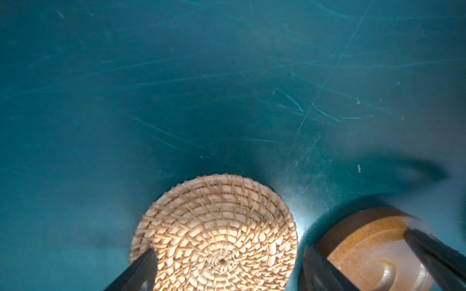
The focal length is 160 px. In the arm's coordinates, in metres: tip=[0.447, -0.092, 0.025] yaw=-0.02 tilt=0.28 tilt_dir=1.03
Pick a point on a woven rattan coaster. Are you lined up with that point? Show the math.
Woven rattan coaster: pixel (219, 226)
Going straight down, the gripper lands at: (230, 239)
Offset right in the picture ≈ -0.007 m
Offset up in the picture ≈ 0.009 m
Picture right, in the arm's axes = (cos(yaw), sin(yaw)) = (cos(-0.02), sin(-0.02)) = (1.000, -0.020)
Picture up, in the arm's axes = (-sin(yaw), cos(yaw)) = (0.020, 1.000)
Move = offset right × picture right + offset up × picture up = -0.007 × (1.000, -0.020) + 0.009 × (0.020, 1.000) = (-0.007, 0.009) m
Goal = tip + move = (0.447, -0.092) + (-0.007, 0.009) = (0.440, -0.083) m
Distance to move = √((-0.007)² + 0.009²) = 0.011 m
Lined up (within 0.02 m)? 0.011 < 0.02, so yes
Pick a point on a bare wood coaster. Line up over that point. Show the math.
Bare wood coaster: pixel (363, 246)
Going straight down, the gripper lands at: (230, 239)
Offset right in the picture ≈ 0.090 m
Offset up in the picture ≈ -0.013 m
Picture right, in the arm's axes = (cos(yaw), sin(yaw)) = (cos(-0.02), sin(-0.02)) = (1.000, -0.020)
Picture up, in the arm's axes = (-sin(yaw), cos(yaw)) = (0.020, 1.000)
Move = offset right × picture right + offset up × picture up = 0.090 × (1.000, -0.020) + (-0.013) × (0.020, 1.000) = (0.090, -0.015) m
Goal = tip + move = (0.447, -0.092) + (0.090, -0.015) = (0.537, -0.107) m
Distance to move = √(0.090² + (-0.015)²) = 0.091 m
Lined up before moving (within 0.02 m)? 0.091 ≥ 0.02, so no
